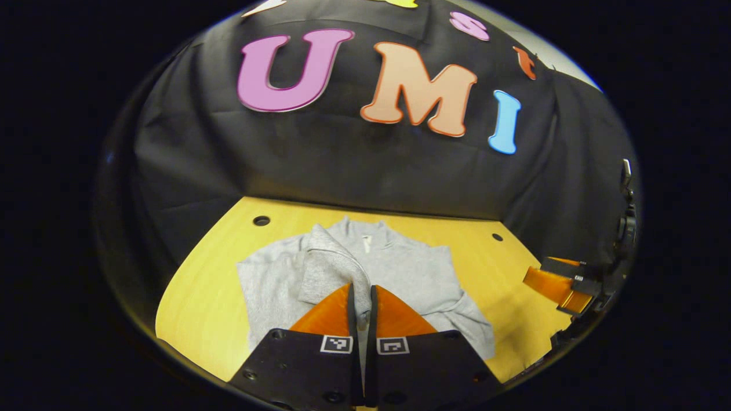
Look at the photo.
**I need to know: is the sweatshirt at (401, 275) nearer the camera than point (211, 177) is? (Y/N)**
Y

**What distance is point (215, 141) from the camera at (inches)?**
15.7 in

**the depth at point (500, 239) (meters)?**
0.564 m

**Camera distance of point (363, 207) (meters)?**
0.579 m

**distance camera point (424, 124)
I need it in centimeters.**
44.1 cm

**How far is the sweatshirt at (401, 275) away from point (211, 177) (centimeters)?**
65.1 cm

